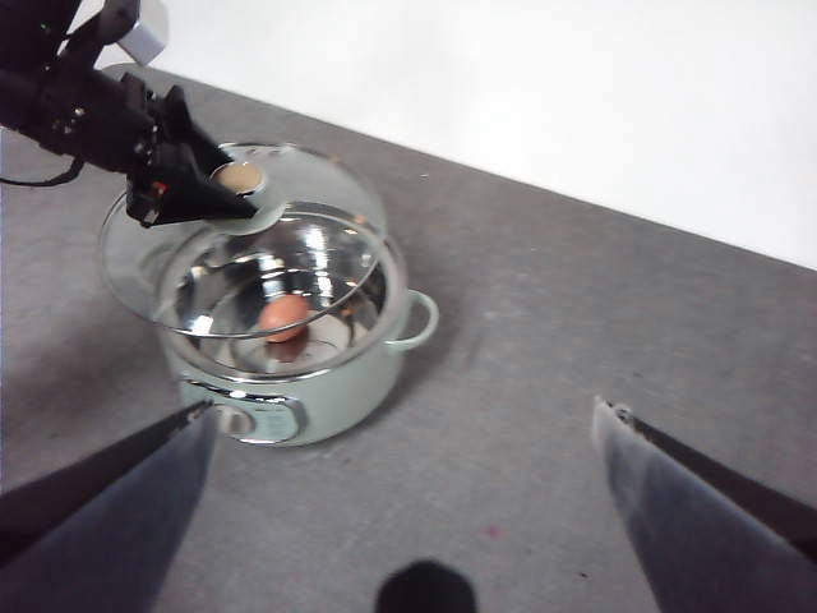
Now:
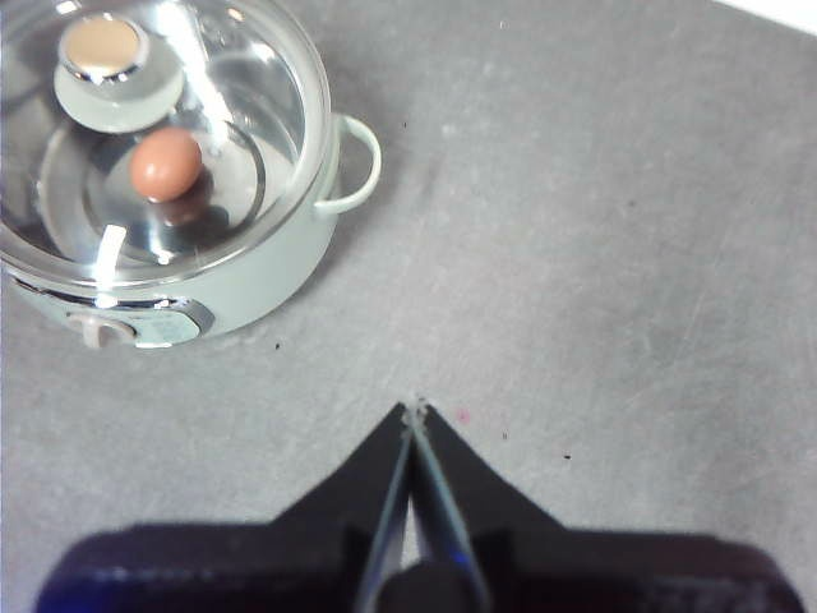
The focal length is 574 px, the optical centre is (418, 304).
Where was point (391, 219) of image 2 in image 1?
[442, 373]
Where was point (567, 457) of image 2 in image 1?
[583, 575]
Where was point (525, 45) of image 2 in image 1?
[549, 262]
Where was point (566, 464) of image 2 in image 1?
[582, 581]
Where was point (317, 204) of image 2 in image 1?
[387, 342]
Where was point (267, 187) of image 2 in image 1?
[354, 341]
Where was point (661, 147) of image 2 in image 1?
[659, 335]
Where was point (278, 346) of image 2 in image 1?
[348, 461]
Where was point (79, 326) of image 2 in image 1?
[220, 415]
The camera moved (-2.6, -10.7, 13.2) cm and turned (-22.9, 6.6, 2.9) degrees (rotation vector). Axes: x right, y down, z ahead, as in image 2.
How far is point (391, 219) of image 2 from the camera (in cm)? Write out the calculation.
Same point in image 1: (442, 373)
Lens distortion: small
Without the rotation = (442, 373) rotated by (22.9, -6.6, -2.9) degrees = (372, 139)
Shift in y = 139 − 219 = -80 px
Pixels from centre = 139 − 304 = -165 px
Depth = (focal length × move down − pixels from centre × move ahead) / shift = (574 × (-10.7) − (-165) × 13.2) / (-80) = (-6141.8 − (-2178)) / (-80) = -3963.8 / (-80) = 49.5 cm
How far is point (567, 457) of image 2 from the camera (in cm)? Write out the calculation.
Same point in image 1: (583, 575)
Lens distortion: small
Without the rotation = (583, 575) rotated by (22.9, -6.6, -2.9) degrees = (507, 318)
Shift in y = 318 − 457 = -139 px
Pixels from centre = 318 − 304 = 14 px
Depth = (focal length × move down − pixels from centre × move ahead) / shift = (574 × (-10.7) − 14 × 13.2) / (-139) = (-6141.8 − 184.8) / (-139) = -6326.6 / (-139) = 45.5 cm
